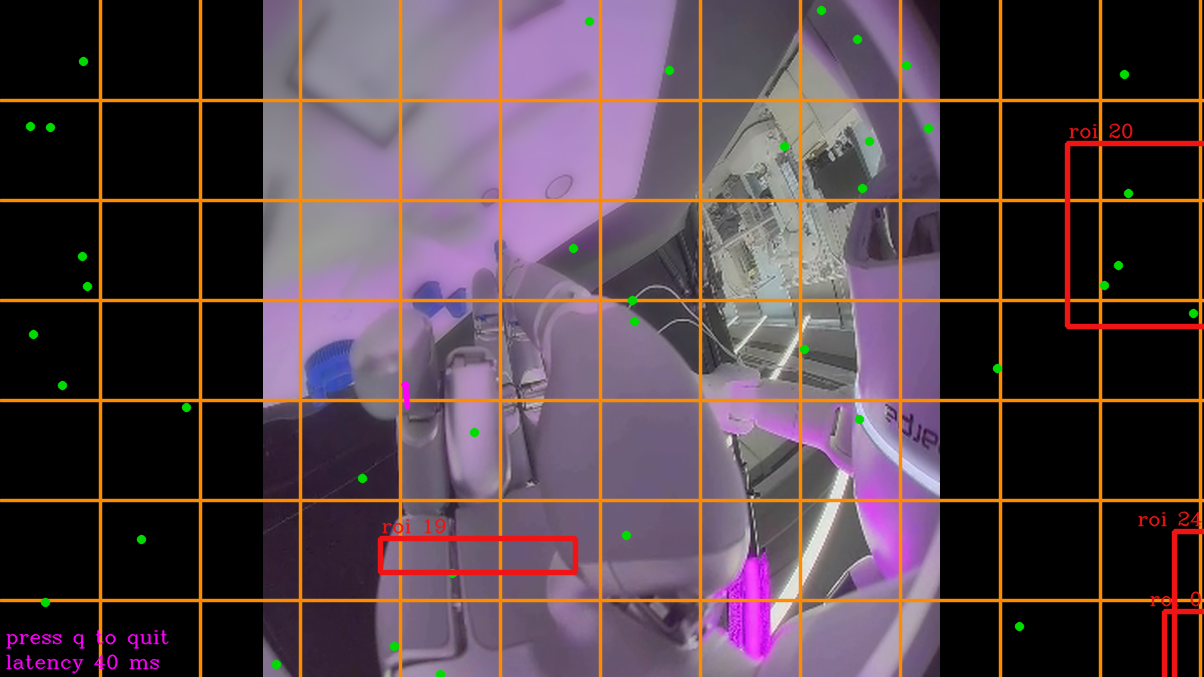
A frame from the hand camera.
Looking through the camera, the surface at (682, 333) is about six hundred sixty millimetres away.
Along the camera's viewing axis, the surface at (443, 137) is sixty-five millimetres out.
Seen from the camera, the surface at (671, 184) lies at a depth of two hundred sixty-eight millimetres.
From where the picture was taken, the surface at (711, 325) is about six hundred seventy-four millimetres away.
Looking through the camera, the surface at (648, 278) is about six hundred sixty-one millimetres away.
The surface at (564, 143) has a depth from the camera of one hundred fourteen millimetres.
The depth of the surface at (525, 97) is seventy-three millimetres.
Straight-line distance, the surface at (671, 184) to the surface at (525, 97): two hundred forty-four millimetres.
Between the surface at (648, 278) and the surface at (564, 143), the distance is five hundred seventy-two millimetres.
